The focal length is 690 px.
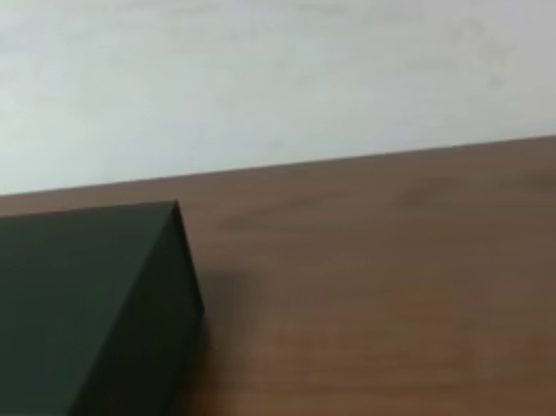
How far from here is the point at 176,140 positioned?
66.5cm

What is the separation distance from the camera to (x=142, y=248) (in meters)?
0.36

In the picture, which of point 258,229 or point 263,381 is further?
point 258,229

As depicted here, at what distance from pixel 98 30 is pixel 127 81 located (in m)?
0.05

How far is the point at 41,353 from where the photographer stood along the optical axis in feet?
0.94

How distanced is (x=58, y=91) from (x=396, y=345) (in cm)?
43.6

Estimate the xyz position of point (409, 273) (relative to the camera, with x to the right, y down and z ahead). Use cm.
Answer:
(8.0, 4.2, 44.4)

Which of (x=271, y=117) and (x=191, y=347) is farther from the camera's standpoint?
(x=271, y=117)

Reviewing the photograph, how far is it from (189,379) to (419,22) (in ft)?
1.20

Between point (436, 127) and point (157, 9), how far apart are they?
266 millimetres

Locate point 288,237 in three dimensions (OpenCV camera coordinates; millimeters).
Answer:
(6, 22, 506)

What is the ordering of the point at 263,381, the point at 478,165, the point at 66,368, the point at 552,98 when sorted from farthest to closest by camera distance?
1. the point at 552,98
2. the point at 478,165
3. the point at 263,381
4. the point at 66,368

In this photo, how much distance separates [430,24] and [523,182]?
15.5 centimetres

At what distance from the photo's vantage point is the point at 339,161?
0.61m

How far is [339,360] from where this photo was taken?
377mm

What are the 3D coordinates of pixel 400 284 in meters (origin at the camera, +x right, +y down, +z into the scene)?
(0.073, 0.047, 0.434)

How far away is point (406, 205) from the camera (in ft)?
1.72

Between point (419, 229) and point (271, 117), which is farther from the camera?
point (271, 117)

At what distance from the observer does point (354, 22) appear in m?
0.60

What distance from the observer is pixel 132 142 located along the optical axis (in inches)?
26.47

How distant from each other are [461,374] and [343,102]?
0.33 m

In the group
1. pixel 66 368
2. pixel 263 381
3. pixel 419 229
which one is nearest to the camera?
pixel 66 368

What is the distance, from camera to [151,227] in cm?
37.6
